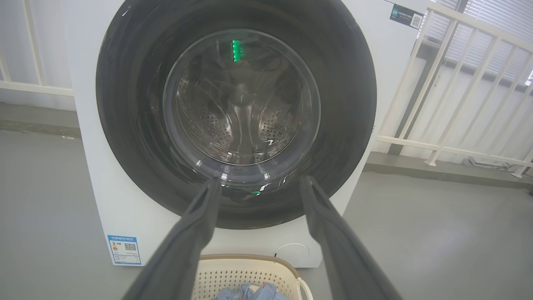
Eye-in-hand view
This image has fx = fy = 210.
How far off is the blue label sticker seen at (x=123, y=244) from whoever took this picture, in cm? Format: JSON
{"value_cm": 50.5}
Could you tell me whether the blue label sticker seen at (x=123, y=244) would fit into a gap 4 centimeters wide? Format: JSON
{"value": false}
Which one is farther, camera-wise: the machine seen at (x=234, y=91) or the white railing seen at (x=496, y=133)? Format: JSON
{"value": "white railing"}
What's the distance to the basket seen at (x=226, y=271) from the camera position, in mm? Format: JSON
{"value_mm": 511}
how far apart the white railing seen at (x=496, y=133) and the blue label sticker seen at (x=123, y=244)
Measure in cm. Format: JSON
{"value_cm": 246.6}
